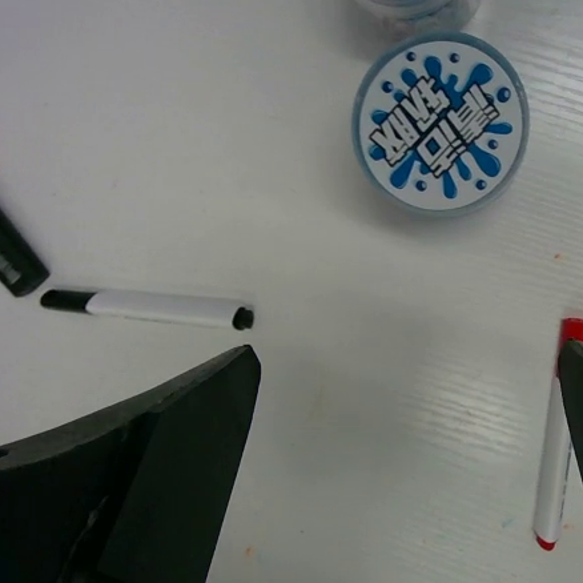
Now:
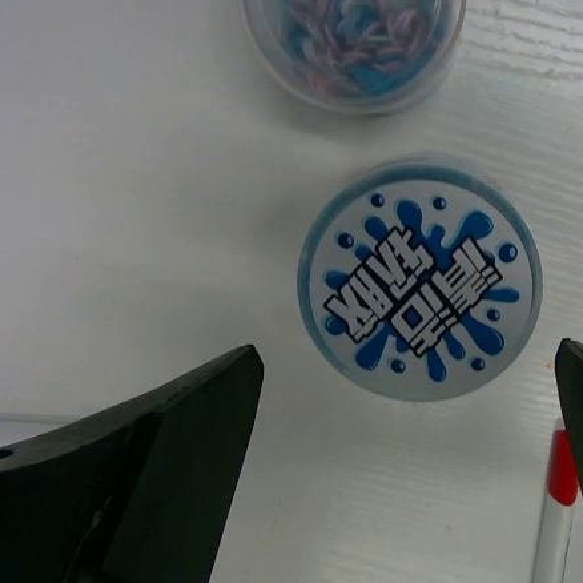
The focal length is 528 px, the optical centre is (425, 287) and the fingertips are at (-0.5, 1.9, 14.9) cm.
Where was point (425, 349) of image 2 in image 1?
[441, 172]
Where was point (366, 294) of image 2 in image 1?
[400, 128]
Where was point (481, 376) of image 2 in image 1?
[483, 194]
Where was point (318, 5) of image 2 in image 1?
out of view
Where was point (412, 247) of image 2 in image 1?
[434, 91]
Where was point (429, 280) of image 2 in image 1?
[445, 116]
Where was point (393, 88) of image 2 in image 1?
out of view
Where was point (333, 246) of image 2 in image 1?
[378, 91]
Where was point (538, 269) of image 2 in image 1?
[526, 109]
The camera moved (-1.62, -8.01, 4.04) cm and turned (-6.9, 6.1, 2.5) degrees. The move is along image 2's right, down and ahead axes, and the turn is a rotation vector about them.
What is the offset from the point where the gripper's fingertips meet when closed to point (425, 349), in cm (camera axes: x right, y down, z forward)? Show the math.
Match in image 1: (441, 172)
Lens distortion: small
With the camera's turn undone = (441, 172) rotated by (6.9, -6.1, -2.5) degrees = (378, 103)
Shift in y = 103 - 349 = -246 px
Pixels from centre = 103 - 287 = -184 px
Depth = (focal length * move down - pixels from centre * move ahead) / shift = (528 * (-8.01) - (-184) * 4.04) / (-246) = (-4229.28 - (-743.36)) / (-246) = -3485.92 / (-246) = 14.2 cm
Right of the camera = (x - centre x) * depth / focal length = (425 - 425) * 14.2 / 528 = 0.0 cm
Down from the camera = (y - centre y) * depth / focal length = (349 - 287) * 14.2 / 528 = 1.7 cm
Offset = (right, down, depth) - fingertips = (0.0, 1.7, 14.2) - (-0.5, 1.9, 14.9) = (0.5, -0.2, -0.7) cm
Between the fingers? yes
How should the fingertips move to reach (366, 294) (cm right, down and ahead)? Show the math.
Match in image 1: (400, 128)
Lens distortion: small
With the camera's turn undone = (400, 128) rotated by (6.9, -6.1, -2.5) degrees = (332, 56)
Shift in y = 56 - 294 = -238 px
Pixels from centre = 56 - 287 = -231 px
Depth = (focal length * move down - pixels from centre * move ahead) / shift = (528 * (-8.01) - (-231) * 4.04) / (-238) = (-4229.28 - (-933.24)) / (-238) = -3296.04 / (-238) = 13.8 cm
Right of the camera = (x - centre x) * depth / focal length = (366 - 425) * 13.8 / 528 = -1.5 cm
Down from the camera = (y - centre y) * depth / focal length = (294 - 287) * 13.8 / 528 = 0.2 cm
Offset = (right, down, depth) - fingertips = (-1.5, 0.2, 13.8) - (-0.5, 1.9, 14.9) = (-1.0, -1.7, -1.1) cm
Between the fingers? no
